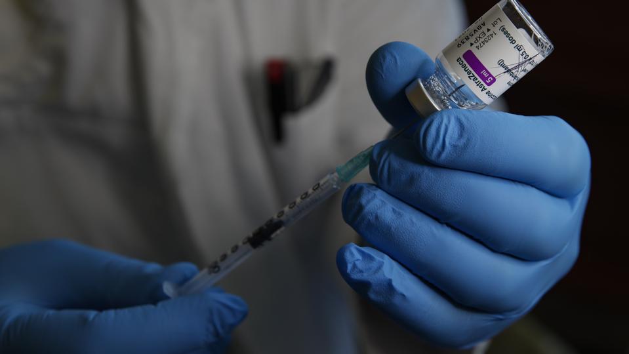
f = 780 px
Operator: What's the z-distance of the aluminium crimp cap on vial from the camera?
a. 0.27 m b. 0.46 m
Robot: a.
Operator: What's the depth of the vial label in this frame?
a. 0.25 m b. 0.48 m
Robot: a.
Operator: Is the point at <403, 161> at less than 0.49 m from the camera?
a. Yes b. No
Robot: a.
Operator: The point at <420, 284> or the point at <60, 299>: which one is nearer the camera?
a. the point at <420, 284> b. the point at <60, 299>
Robot: a.
